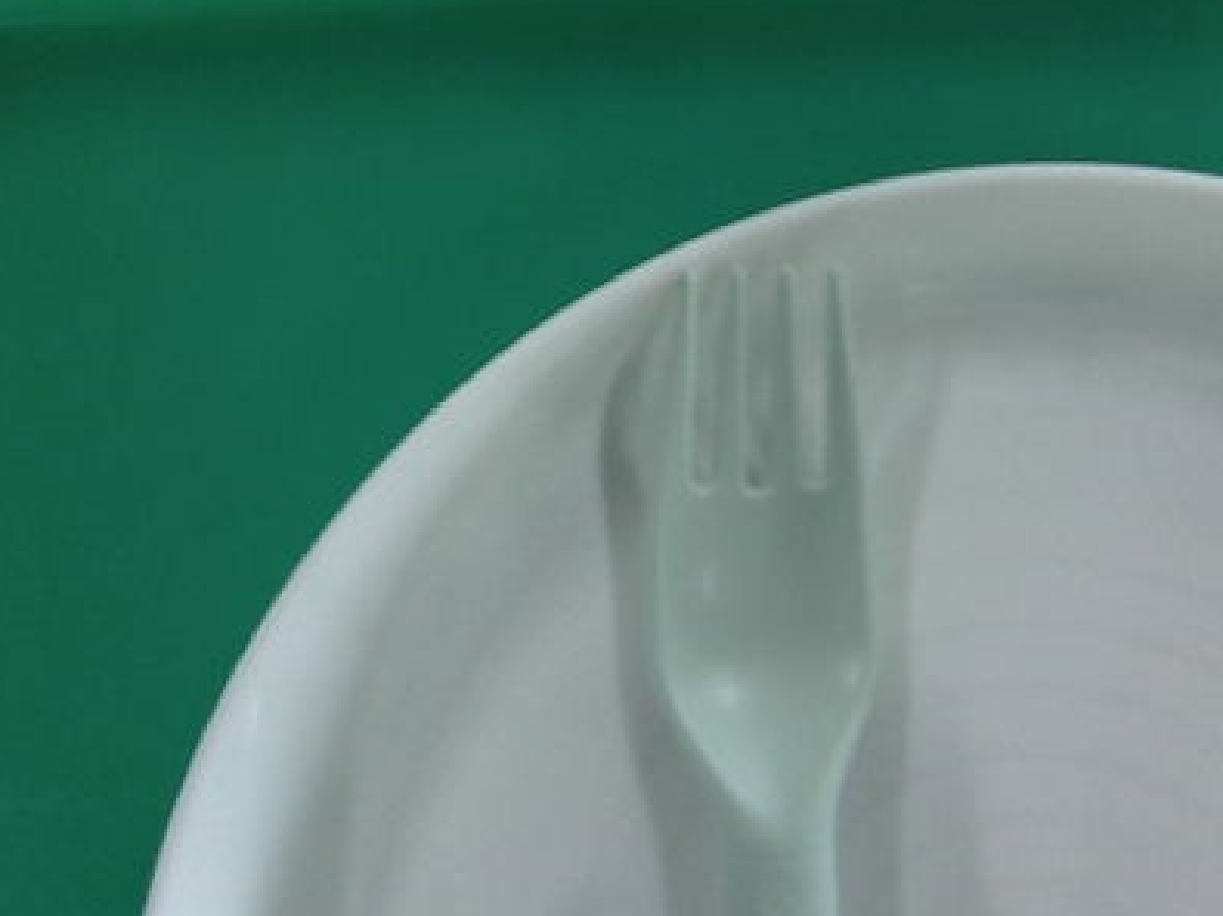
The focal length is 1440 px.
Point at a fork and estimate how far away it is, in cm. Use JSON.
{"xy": [763, 629], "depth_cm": 15.6}
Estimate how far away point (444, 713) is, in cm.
15.5
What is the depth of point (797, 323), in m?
0.15
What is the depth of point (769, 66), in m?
0.17
